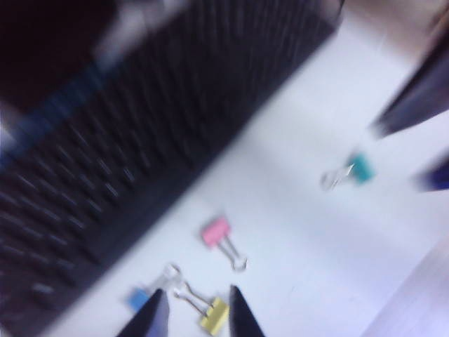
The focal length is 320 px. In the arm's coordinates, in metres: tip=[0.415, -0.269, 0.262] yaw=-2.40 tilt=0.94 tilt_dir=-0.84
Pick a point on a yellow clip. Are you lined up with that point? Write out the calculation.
Yellow clip: pixel (217, 314)
Going straight down, the gripper lands at: (213, 311)
Error right in the picture ~ 0.004 m
Error up in the picture ~ -0.002 m
Picture right, in the arm's axes = (cos(yaw), sin(yaw)) = (cos(-2.40), sin(-2.40)) = (-0.737, -0.675)
Picture up, in the arm's axes = (-sin(yaw), cos(yaw)) = (0.675, -0.737)
Move = error right * picture right + error up * picture up = 0.004 * (-0.737, -0.675) + (-0.002) * (0.675, -0.737) = (-0.004, -0.001) m
Goal = tip + move = (0.415, -0.269) + (-0.004, -0.001) = (0.411, -0.270) m
Distance to move = sqrt((-0.004)**2 + (-0.001)**2) = 0.004 m
Lined up (within 0.02 m)? 0.004 < 0.02, so yes
